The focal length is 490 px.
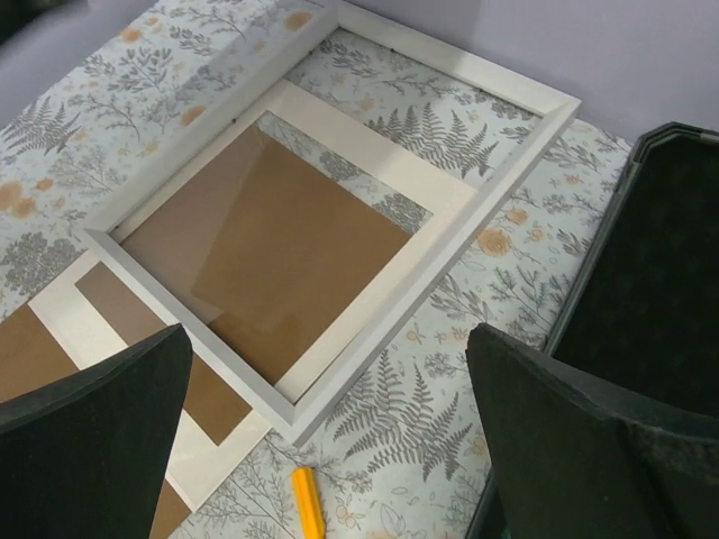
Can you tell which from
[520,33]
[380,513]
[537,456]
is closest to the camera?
[537,456]

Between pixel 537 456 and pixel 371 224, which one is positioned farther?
pixel 371 224

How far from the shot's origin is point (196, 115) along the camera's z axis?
612 mm

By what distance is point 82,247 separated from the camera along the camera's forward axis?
21.28 inches

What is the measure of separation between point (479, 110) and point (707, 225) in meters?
0.304

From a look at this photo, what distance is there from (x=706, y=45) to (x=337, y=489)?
470 millimetres

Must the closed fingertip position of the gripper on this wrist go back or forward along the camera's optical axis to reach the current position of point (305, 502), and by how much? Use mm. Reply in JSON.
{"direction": "forward", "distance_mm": 232}

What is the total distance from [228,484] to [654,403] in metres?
0.394

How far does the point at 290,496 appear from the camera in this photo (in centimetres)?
39.8

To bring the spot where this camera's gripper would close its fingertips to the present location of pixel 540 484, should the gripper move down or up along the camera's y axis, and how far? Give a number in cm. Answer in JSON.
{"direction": "down", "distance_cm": 2.3}

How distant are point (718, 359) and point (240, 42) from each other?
0.643 meters

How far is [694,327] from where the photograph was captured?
0.322 meters

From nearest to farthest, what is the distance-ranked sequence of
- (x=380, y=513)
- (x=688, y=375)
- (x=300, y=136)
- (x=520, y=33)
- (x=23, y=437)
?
1. (x=23, y=437)
2. (x=688, y=375)
3. (x=380, y=513)
4. (x=520, y=33)
5. (x=300, y=136)

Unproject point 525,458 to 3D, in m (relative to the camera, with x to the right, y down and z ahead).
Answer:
(0.036, 0.041, 0.107)

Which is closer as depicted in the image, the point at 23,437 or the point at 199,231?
the point at 23,437

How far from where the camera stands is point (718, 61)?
1.356 ft

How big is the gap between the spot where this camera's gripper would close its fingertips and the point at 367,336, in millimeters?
279

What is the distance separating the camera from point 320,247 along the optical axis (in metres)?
0.499

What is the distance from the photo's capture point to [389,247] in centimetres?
49.0

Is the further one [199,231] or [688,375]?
[199,231]

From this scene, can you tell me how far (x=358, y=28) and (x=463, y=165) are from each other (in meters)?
0.251

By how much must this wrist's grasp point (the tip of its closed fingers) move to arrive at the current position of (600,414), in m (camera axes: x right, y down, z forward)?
(0.049, 0.004, -0.069)

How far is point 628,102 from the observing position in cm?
49.3

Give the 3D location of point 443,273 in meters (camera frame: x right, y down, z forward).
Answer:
(0.078, 0.004, 0.462)

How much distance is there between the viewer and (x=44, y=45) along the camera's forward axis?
0.691 meters

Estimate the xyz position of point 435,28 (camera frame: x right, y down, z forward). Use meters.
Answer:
(0.089, -0.286, 0.584)

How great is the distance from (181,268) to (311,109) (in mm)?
248
